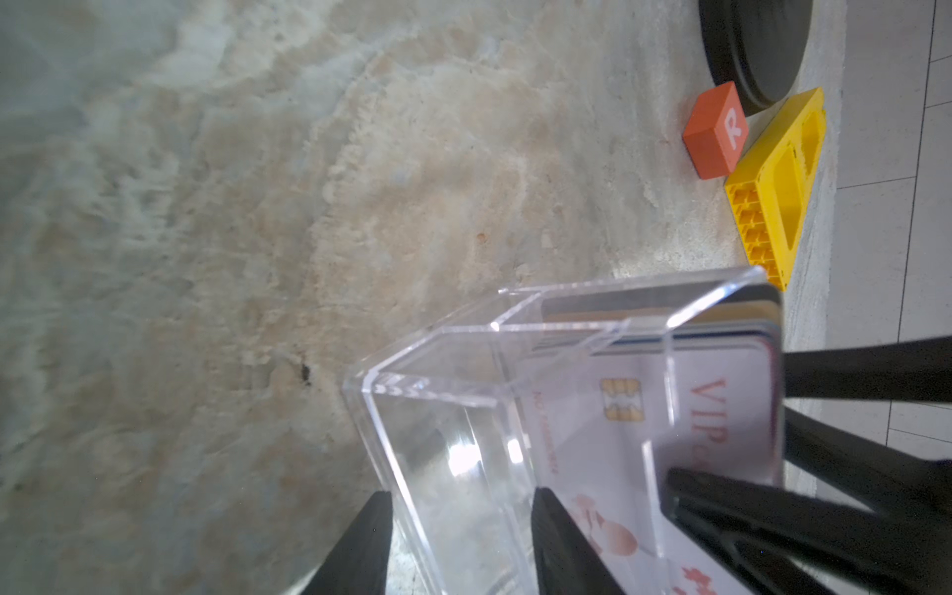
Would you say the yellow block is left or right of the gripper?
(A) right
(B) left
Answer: (A) right
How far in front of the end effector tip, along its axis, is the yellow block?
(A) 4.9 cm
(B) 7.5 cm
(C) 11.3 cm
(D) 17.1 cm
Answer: (D) 17.1 cm
